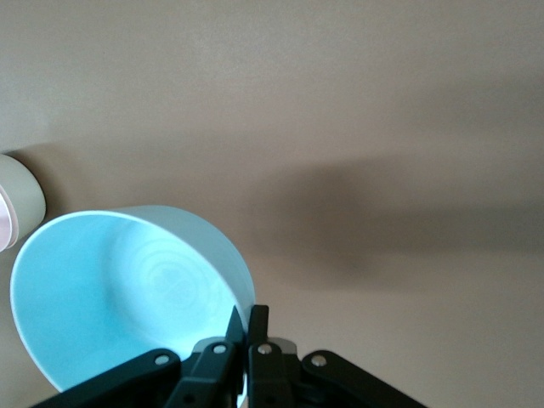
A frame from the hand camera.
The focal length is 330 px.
The segment joining the surface at 504,302 and the blue bowl at 120,290 has a length of 11.6 inches.
Judging by eye, the blue bowl at 120,290 is 7.6 inches from the camera.
The estimated distance from the surface at 278,361 to the surface at 455,53 is 8.7 inches.
The straight-line distance between the surface at 291,20 and the surface at 255,90 is 2.3 inches.
Measured from the camera, the closer of the surface at 433,61 and the surface at 504,302 is the surface at 433,61.
The segment joining the surface at 189,48 and the surface at 433,61 has a length of 7.4 inches.
